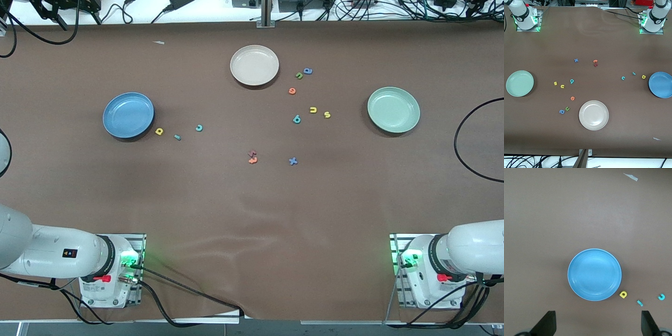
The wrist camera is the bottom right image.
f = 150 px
Tell me how far into the scene the empty blue plate at (577, 283) sits, measured from the camera.
A: 550 mm B: 784 mm
-> A
how much to nudge the hand left or right for the empty blue plate at (577, 283)
A: right: 108 mm B: left: 108 mm
-> B
